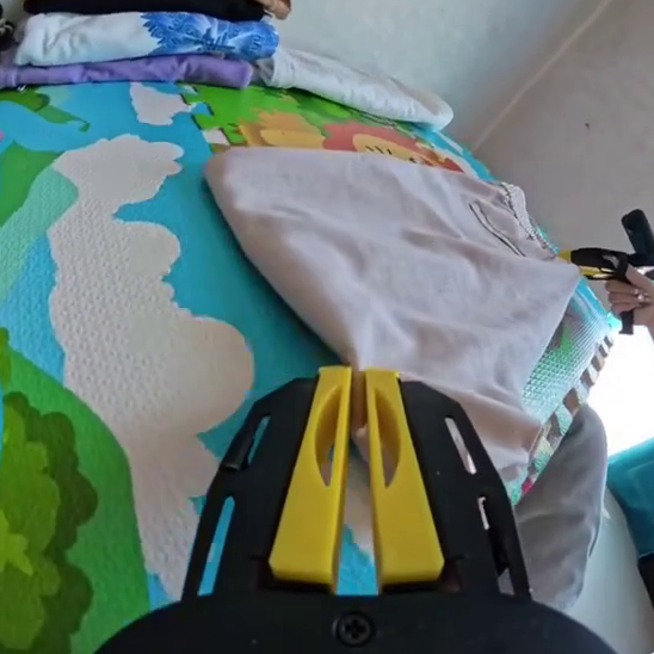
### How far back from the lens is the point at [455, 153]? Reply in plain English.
The point at [455, 153] sits about 75.3 cm away.

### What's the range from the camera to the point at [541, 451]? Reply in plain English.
The point at [541, 451] sits about 27.7 cm away.

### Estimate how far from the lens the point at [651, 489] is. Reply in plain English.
Roughly 122.7 cm from the viewpoint.

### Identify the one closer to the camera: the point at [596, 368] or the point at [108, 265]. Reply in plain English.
It looks like the point at [108, 265] is nearer.

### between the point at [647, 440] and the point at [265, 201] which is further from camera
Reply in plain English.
Farther: the point at [647, 440]

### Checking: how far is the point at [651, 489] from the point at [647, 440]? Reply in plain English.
I get 33.2 cm.

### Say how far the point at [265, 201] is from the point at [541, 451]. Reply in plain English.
They're about 34.9 cm apart.

